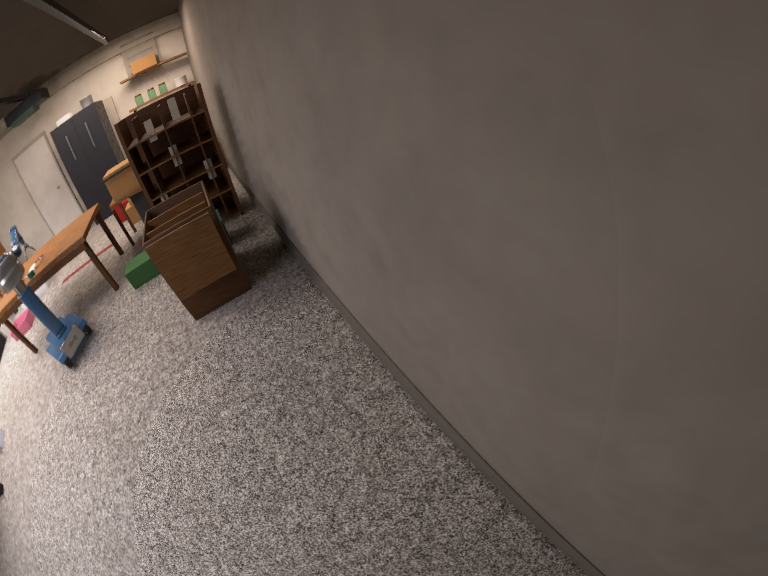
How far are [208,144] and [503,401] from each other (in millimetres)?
3702

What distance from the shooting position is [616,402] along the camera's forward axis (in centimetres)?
43.3

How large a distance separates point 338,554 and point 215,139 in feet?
11.009

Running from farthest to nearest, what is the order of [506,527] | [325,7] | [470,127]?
[506,527] → [325,7] → [470,127]

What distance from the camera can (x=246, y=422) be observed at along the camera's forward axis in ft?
4.972

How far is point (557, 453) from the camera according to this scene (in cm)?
66.9

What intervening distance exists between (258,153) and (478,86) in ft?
6.434

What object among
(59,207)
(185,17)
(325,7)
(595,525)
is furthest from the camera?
(59,207)

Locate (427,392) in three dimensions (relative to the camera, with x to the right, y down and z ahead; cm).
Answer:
(20.6, 49.4, 134.9)

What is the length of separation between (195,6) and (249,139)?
79.58 inches

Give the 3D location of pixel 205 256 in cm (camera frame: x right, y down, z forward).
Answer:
(-119.6, -21.1, 175.7)

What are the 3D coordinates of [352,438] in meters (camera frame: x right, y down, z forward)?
(-0.167, 0.799, 1.450)

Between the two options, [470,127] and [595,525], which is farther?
[595,525]

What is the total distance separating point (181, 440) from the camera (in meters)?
1.408

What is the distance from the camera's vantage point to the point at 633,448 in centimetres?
41.6

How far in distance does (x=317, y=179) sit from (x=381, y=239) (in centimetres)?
45.2

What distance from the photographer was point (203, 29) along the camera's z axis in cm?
174.7

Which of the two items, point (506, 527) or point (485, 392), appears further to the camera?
point (506, 527)

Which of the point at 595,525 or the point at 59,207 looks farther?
the point at 59,207

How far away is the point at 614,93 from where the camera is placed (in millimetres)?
229

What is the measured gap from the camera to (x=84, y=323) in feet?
6.170

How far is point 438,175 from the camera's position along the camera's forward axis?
1.931 feet

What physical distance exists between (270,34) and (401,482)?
2093 mm
